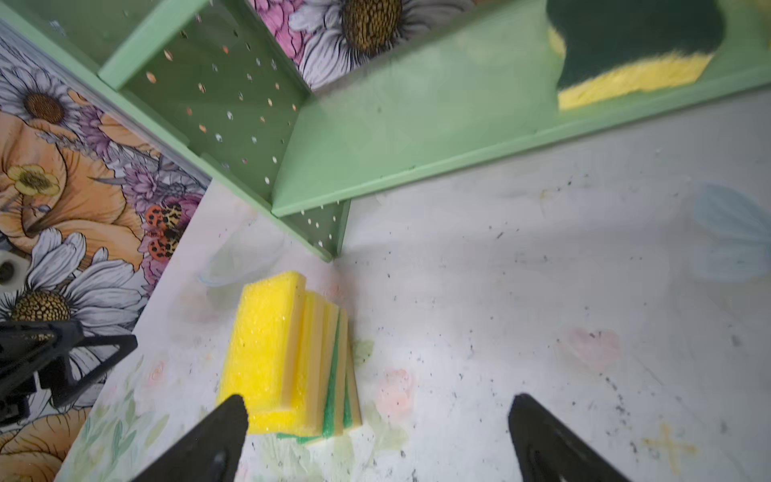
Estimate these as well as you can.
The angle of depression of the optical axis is 49 degrees.
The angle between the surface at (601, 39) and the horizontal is 6 degrees.
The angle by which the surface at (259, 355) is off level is 2 degrees.
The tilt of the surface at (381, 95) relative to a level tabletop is 1 degree.
